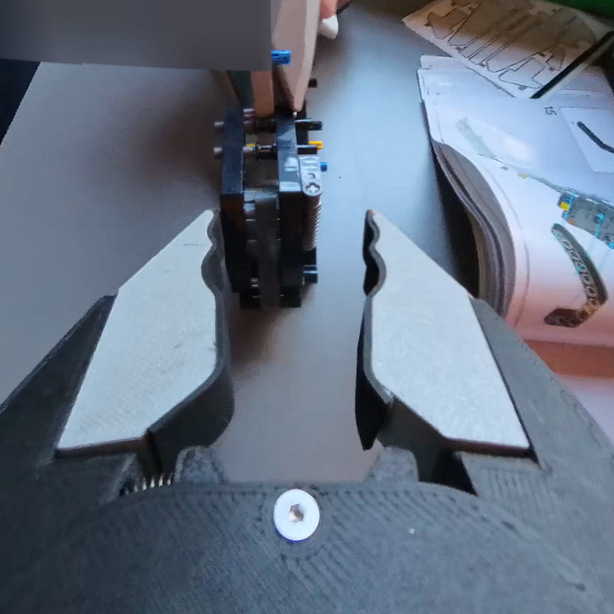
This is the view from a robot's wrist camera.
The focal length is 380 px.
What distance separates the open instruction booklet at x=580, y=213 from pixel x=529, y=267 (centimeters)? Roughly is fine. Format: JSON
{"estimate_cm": 5}
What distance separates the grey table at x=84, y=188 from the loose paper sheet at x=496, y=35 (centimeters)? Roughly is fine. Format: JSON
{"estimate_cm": 29}
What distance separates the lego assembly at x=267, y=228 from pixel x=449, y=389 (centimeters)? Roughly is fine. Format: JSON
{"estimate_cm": 9}
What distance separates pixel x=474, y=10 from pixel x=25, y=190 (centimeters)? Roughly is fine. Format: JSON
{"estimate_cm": 32}
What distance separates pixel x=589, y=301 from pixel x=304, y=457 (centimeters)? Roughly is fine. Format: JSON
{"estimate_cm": 13}
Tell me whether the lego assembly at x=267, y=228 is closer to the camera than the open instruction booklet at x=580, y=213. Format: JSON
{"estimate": true}
